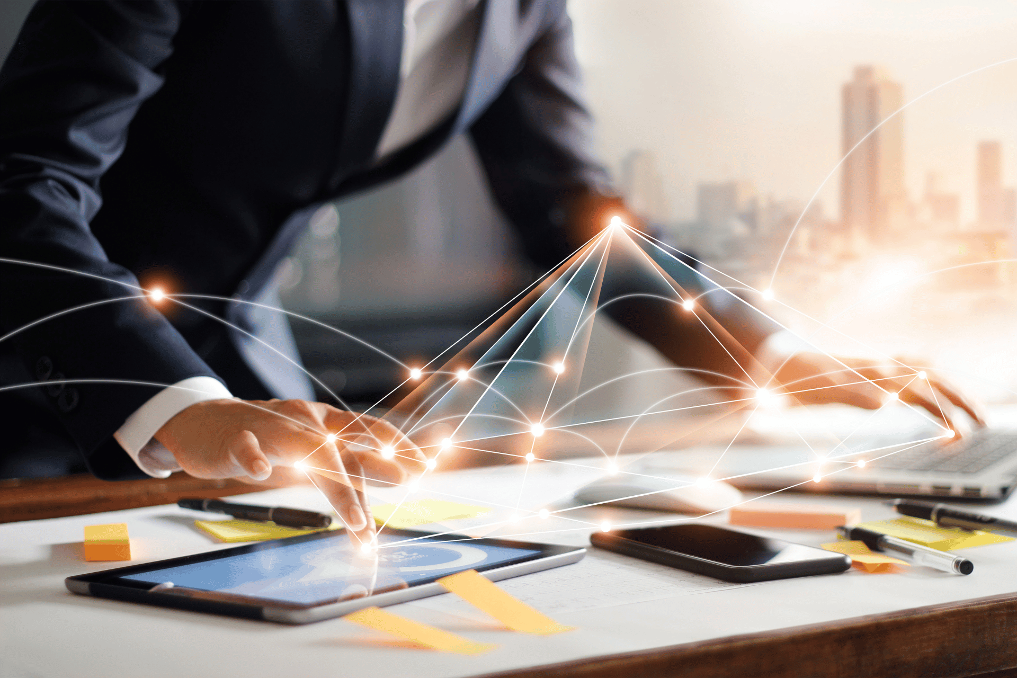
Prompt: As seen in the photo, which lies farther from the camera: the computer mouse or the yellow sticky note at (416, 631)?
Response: computer mouse

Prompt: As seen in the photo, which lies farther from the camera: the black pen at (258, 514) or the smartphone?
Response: black pen

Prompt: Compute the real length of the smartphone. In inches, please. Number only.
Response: 5.5

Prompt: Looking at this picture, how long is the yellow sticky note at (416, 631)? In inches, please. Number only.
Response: 2.7

